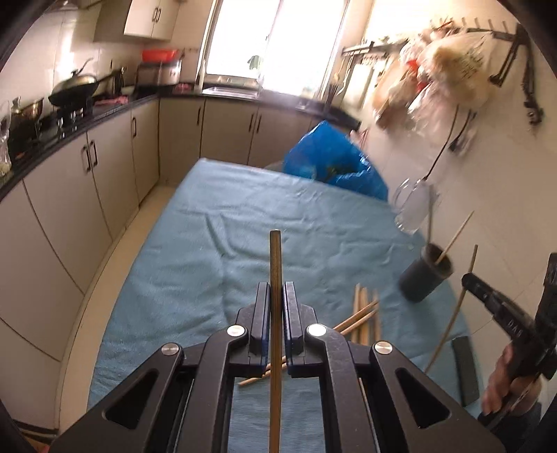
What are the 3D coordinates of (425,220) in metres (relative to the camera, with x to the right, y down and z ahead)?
(0.575, -0.050, 0.680)

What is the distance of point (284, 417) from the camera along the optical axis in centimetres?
17.8

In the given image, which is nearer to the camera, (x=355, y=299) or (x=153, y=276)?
(x=153, y=276)

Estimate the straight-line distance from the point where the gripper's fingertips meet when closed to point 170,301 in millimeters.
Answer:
196

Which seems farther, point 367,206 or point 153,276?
point 367,206

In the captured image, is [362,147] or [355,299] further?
[362,147]

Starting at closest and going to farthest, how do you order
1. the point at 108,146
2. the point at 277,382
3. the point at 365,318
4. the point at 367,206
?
1. the point at 277,382
2. the point at 365,318
3. the point at 367,206
4. the point at 108,146

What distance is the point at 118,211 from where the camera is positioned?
1.025 meters

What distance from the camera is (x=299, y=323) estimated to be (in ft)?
0.276

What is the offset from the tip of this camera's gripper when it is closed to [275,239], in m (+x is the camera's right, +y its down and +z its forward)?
(-0.001, -0.031, 0.002)

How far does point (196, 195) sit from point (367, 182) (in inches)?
21.90

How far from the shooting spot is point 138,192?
1240mm

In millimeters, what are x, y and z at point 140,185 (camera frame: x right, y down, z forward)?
(-956, -335, 1251)

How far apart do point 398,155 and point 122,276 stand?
1.581 m

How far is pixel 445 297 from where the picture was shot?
38.6cm

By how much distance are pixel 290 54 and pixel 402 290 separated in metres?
2.012

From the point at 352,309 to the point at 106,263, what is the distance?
1.291 metres

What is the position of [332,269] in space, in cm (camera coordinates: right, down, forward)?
(10.0, 6.5, 37.3)

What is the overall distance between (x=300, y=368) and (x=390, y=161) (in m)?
1.127

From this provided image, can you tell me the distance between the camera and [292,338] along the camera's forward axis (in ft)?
0.246

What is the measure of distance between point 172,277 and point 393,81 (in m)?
1.220

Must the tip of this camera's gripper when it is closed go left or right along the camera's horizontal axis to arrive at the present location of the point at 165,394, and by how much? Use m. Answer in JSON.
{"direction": "left", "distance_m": 0.032}

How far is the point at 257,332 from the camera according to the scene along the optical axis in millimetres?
78

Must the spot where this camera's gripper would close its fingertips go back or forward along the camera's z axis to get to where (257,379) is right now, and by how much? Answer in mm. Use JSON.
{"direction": "forward", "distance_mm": 78}

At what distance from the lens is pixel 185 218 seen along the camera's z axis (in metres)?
0.373

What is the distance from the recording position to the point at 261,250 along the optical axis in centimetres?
36.6

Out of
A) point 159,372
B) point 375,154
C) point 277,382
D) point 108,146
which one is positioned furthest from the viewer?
point 375,154
